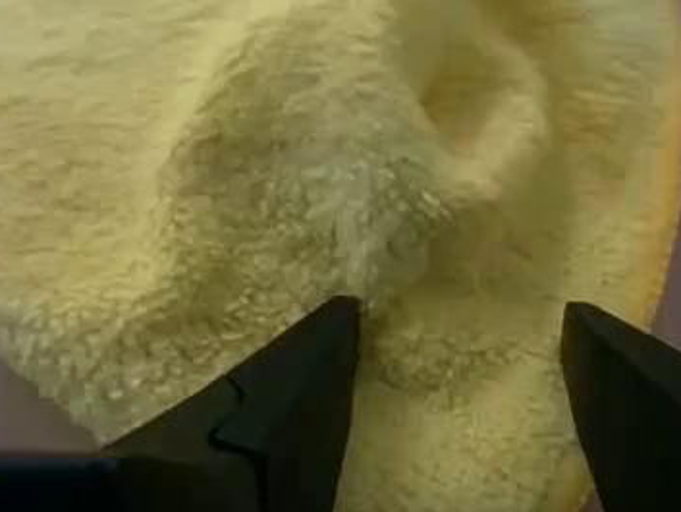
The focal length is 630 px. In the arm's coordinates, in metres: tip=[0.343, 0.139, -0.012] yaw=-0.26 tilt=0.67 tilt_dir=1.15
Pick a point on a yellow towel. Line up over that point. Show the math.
Yellow towel: at (201, 99)
Going straight down, the gripper lands at: (472, 333)
Gap right in the picture: about -0.047 m
Gap up in the picture: about 0.038 m
Picture right, in the arm's axes = (cos(yaw), sin(yaw)) = (cos(-0.26), sin(-0.26)) = (0.966, -0.257)
Picture up, in the arm's axes = (-sin(yaw), cos(yaw)) = (0.257, 0.966)
Move = gap right * picture right + gap up * picture up = -0.047 * (0.966, -0.257) + 0.038 * (0.257, 0.966) = (-0.036, 0.049) m
Target = tip + move = (0.343, 0.139) + (-0.036, 0.049) = (0.307, 0.188) m
Distance to move = sqrt((-0.036)^2 + 0.049^2) = 0.061 m
Lined up before the move (within 0.02 m)? 0.061 >= 0.02, so no
